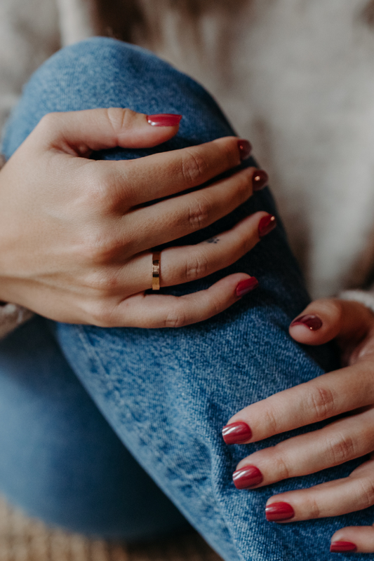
depth of the gold ring seen at (156,271)
Reply in plain English.
Answer:
280 millimeters, roughly.
Depth of point (72,229) from the viewer? Reply in plain English.
Answer:
278 millimeters or so.
At what distance from the camera does point (42,234) appear? Reply in plain English.
Answer:
It's about 287 millimeters away.
